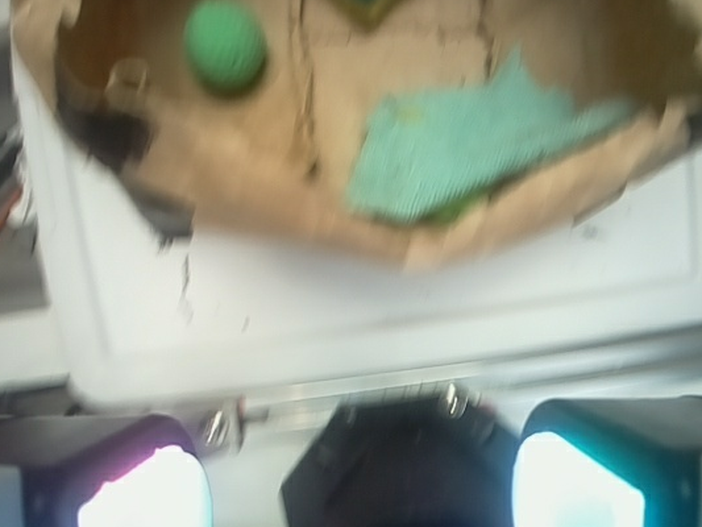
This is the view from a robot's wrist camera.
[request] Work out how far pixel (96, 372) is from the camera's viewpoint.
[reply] 0.240 m
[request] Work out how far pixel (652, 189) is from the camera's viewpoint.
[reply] 0.259 m
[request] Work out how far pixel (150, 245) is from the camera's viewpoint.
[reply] 0.247 m
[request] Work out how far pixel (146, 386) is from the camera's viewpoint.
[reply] 0.241 m
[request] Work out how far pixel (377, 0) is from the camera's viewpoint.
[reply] 0.232 m
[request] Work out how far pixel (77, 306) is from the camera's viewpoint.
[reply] 0.243 m
